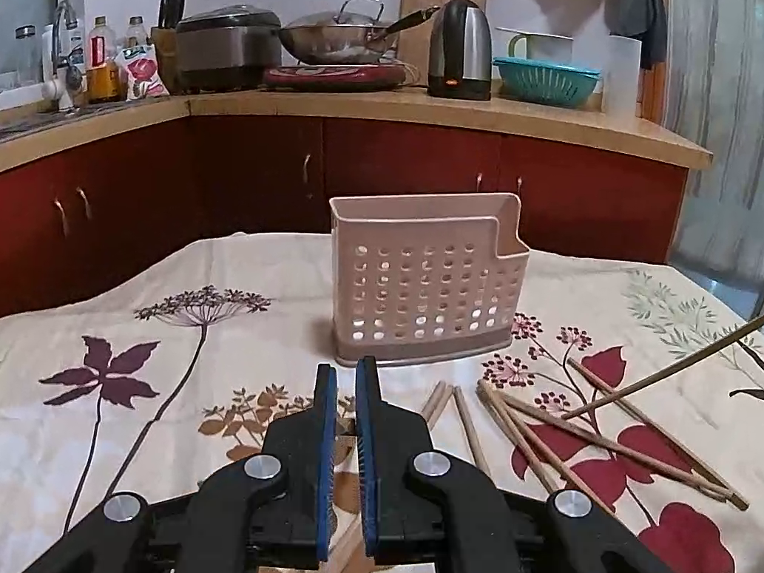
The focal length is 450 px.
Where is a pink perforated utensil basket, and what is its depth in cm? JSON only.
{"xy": [428, 272], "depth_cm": 38.2}
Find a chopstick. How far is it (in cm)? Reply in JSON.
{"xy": [609, 389], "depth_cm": 36.3}
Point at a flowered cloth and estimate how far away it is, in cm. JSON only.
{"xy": [145, 386], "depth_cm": 37.9}
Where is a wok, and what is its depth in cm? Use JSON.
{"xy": [342, 35], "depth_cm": 99.9}
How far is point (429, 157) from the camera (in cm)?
83.7
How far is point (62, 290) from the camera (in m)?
0.741
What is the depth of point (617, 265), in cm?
62.6
